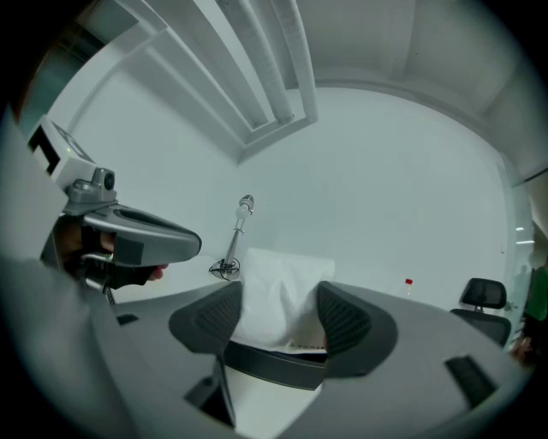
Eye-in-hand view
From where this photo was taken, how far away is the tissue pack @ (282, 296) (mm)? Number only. 90
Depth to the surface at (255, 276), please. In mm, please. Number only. 100
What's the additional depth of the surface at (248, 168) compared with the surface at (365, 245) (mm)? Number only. 349
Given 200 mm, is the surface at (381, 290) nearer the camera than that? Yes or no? no
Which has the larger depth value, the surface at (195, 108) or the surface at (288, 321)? surface at (195, 108)
